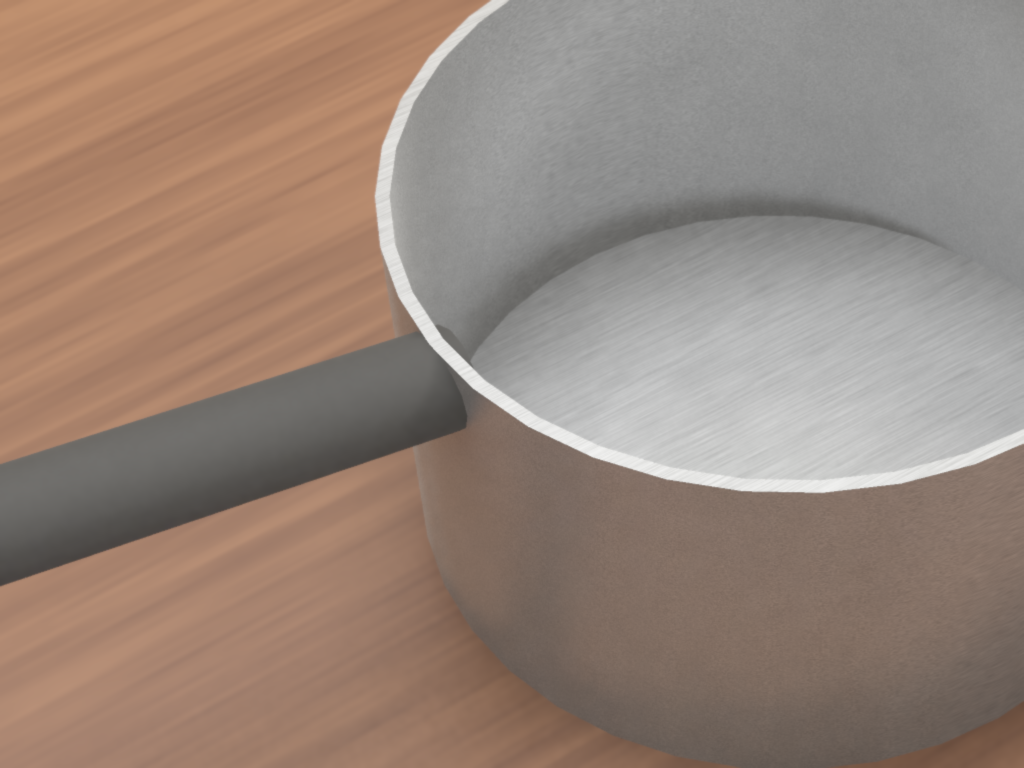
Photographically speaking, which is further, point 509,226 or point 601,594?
point 509,226

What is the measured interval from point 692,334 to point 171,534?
5.22 inches

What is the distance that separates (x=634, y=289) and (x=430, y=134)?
9.2cm

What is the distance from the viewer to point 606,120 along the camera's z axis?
691 millimetres

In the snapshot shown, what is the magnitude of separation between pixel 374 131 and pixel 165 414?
0.705 ft

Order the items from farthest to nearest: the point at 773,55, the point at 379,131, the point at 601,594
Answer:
the point at 379,131, the point at 773,55, the point at 601,594

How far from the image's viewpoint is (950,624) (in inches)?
23.24

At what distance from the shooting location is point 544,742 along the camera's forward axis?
2.066ft

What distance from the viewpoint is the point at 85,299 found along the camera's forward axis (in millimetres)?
725

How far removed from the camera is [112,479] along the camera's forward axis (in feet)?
1.79

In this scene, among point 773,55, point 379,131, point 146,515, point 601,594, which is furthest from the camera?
point 379,131

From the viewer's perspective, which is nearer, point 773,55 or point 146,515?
point 146,515

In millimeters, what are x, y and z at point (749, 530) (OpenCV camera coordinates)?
(45, 28, 559)

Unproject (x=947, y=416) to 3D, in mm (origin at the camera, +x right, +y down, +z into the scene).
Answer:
(101, 8, 680)

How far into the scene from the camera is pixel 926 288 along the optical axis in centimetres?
70.7

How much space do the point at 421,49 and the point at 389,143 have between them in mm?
166

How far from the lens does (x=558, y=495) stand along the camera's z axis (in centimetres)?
57.5

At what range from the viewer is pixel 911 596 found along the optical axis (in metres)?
0.58

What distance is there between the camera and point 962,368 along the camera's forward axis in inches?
27.13

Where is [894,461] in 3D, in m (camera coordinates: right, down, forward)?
(0.087, 0.018, 0.671)

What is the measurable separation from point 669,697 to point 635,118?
15.4 centimetres

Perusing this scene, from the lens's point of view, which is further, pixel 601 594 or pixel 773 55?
pixel 773 55

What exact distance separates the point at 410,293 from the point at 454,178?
0.250 ft
